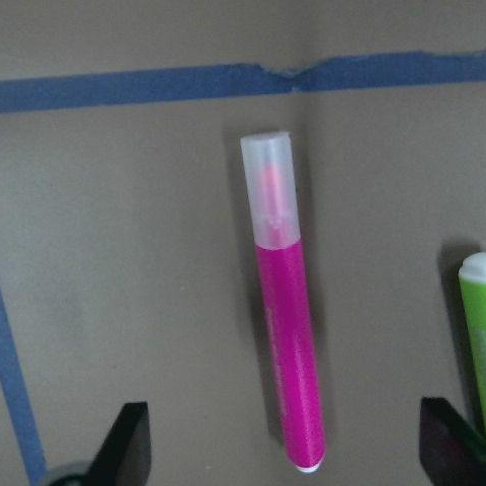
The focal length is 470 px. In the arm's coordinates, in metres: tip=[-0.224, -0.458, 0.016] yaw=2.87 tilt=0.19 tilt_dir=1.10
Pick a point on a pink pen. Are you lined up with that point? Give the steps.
Pink pen: pixel (266, 151)
Spot straight below the gripper: (280, 387)
Gap right in the image ≈ -0.004 m
Gap up in the image ≈ 0.086 m
Image right, in the arm's axes = (cos(yaw), sin(yaw)) = (cos(2.87), sin(2.87)) = (-0.963, 0.268)
Image up, in the arm's axes = (-sin(yaw), cos(yaw)) = (-0.268, -0.963)
Move = gap right * image right + gap up * image up = -0.004 * (-0.963, 0.268) + 0.086 * (-0.268, -0.963) = (-0.019, -0.084) m
Target = tip + move = (-0.224, -0.458) + (-0.019, -0.084) = (-0.243, -0.542) m
Length of the move = sqrt((-0.019)^2 + (-0.084)^2) = 0.086 m
Lined up (within 0.02 m)? 0.086 >= 0.02, so no
